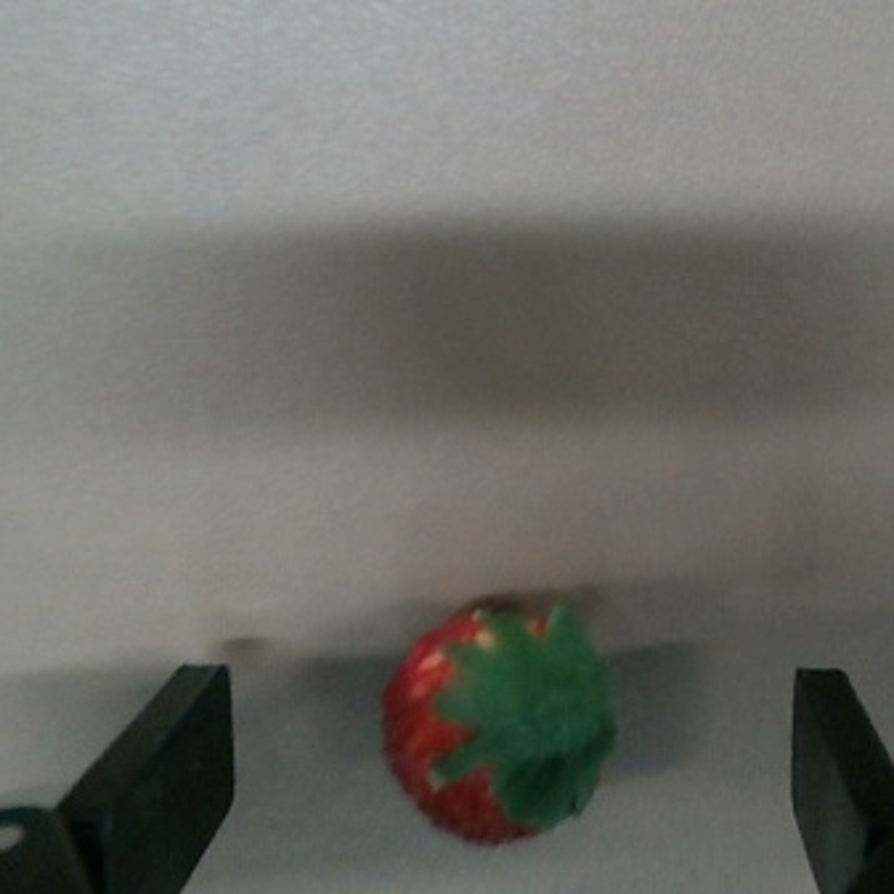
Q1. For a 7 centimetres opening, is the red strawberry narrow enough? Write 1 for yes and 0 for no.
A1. 1

